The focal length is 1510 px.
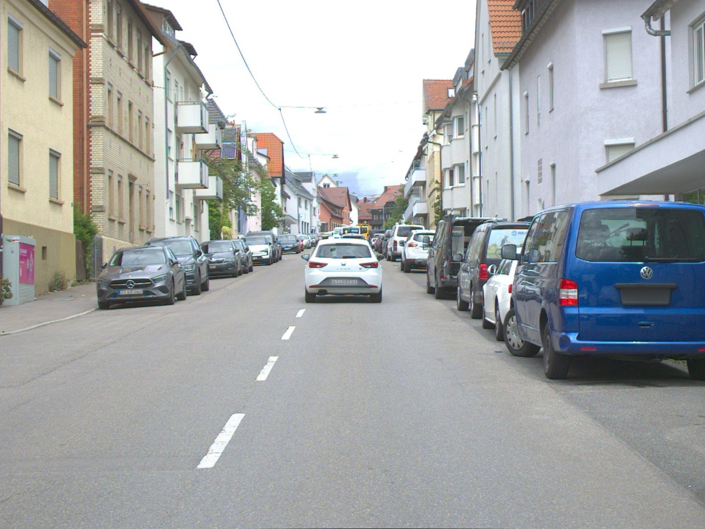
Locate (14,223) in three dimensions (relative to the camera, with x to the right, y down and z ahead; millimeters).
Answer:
(-8205, -997, 36807)

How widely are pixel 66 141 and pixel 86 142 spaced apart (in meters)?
3.00

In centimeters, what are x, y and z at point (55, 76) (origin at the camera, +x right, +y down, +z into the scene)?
(-830, -523, 4233)

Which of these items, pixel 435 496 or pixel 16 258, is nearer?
pixel 435 496

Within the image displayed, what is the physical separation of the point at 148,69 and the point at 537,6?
1704 centimetres

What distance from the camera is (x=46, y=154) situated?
134 feet

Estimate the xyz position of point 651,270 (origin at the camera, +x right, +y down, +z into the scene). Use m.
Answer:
(3.12, 0.07, 15.70)

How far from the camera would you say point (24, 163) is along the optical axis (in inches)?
1519

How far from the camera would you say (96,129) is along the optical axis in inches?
2068

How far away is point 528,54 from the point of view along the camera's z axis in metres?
49.7

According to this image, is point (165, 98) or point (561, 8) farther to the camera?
point (165, 98)

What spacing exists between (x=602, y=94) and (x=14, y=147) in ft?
50.8

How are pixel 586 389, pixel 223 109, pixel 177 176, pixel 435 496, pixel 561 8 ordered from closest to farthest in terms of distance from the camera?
pixel 435 496
pixel 586 389
pixel 561 8
pixel 177 176
pixel 223 109

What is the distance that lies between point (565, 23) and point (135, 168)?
61.3 feet

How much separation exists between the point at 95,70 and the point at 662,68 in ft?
70.7

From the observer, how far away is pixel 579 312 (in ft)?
51.8

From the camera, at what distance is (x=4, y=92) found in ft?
120

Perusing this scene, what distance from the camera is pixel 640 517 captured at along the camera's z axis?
27.1 ft

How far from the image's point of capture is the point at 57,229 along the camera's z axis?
42103mm

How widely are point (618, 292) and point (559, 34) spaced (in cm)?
3241

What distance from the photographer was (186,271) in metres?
36.6

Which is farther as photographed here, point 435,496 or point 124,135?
point 124,135

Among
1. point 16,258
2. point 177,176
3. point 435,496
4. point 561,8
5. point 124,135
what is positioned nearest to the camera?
point 435,496
